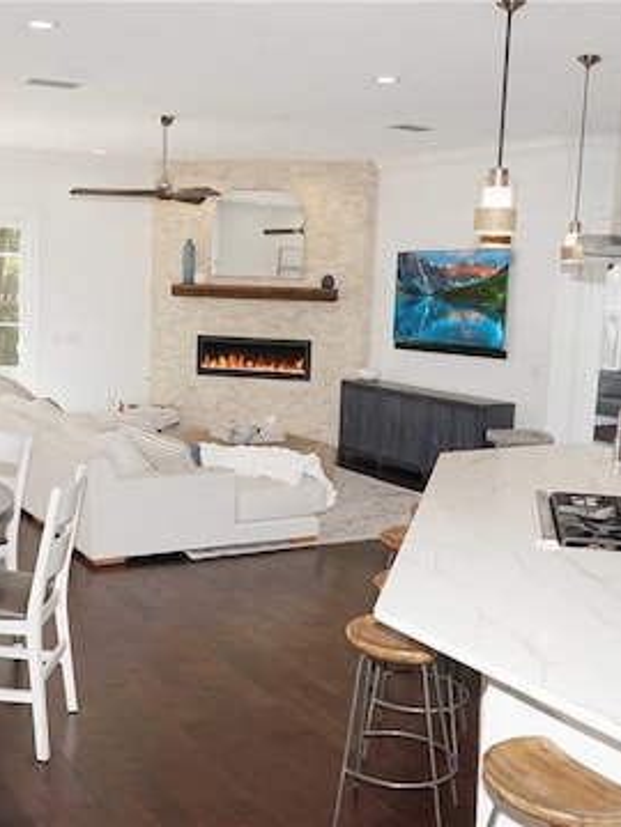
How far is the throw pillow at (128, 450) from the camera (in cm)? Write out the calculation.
Edges: (111, 432), (138, 473)
Actual span ≈ 30.5 cm
Span in the image = √((138 − 111)² + (473 − 432)²) = 49 px
Focal length ≈ 970 px
Distance from the camera = focal length × actual span / span in the image = 970 × 30.5 / 49 = 603.8 cm
